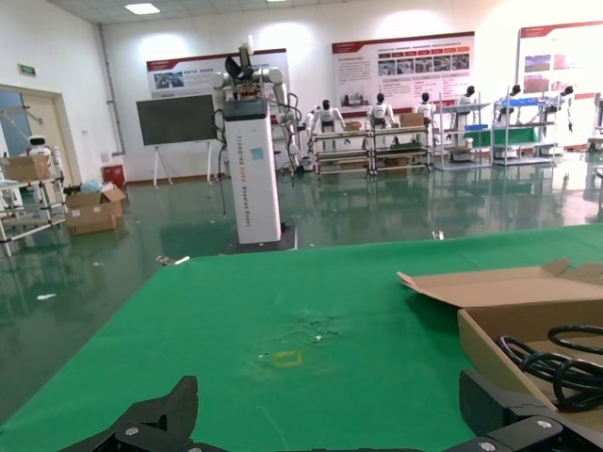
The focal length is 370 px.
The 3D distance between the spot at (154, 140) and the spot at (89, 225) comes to 2.57 metres.
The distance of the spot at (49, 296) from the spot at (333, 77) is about 5.41 metres.
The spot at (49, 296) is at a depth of 2.70 metres.
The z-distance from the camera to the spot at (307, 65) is 6.37 metres.
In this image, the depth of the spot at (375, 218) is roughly 3.72 metres.
